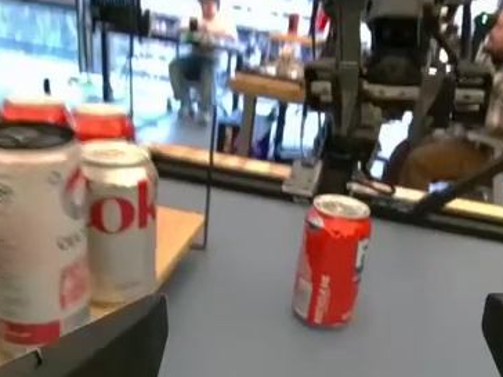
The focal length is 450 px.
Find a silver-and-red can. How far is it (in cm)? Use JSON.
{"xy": [21, 153], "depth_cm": 22.6}
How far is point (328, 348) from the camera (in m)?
0.439
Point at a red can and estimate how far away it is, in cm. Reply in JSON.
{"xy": [337, 218], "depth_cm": 41.7}
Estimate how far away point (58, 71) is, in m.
3.928
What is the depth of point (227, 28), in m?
3.581
